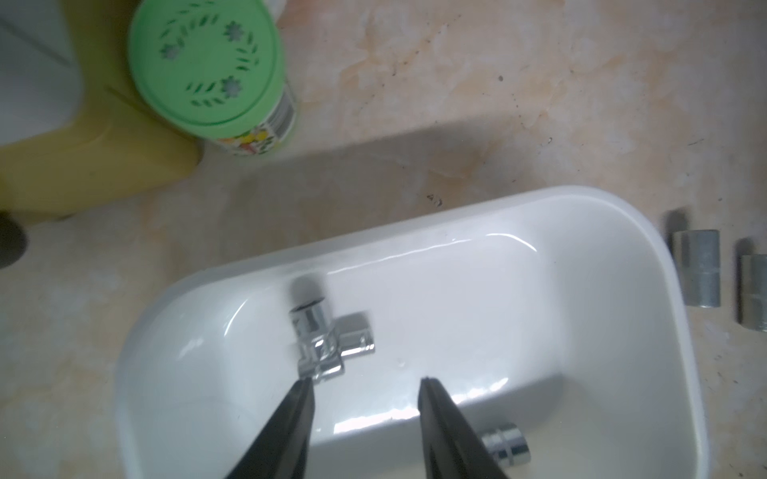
How much approach distance remains between the fingertips and the storage box seen at (456,257)? Give it in centimetres. Just the number.
9
on the wrist cam picture how far up or down is the lone socket seen at (504,448) from where the fingers aim
Give it in centimetres. Just the number. Positive means down.
10
In the direction the gripper is pointing, how far off is the lone socket seen at (504,448)? Give it in centimetres. Just the number.
4
Where does the storage box seen at (456,257) sit laterally compared with the fingertips? Give it in centimetres. Just the number. Count right as positive.
5
